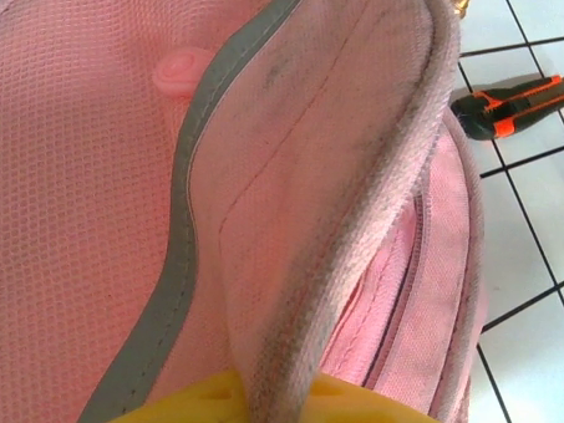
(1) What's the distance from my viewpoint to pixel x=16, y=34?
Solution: Around 209 mm.
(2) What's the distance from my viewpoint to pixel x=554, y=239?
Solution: Around 407 mm.
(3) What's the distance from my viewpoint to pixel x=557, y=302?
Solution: Around 389 mm.
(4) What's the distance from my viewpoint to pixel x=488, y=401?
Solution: Around 333 mm.
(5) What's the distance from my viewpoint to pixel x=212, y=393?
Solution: Around 79 mm.
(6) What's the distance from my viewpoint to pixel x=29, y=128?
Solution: Around 202 mm.
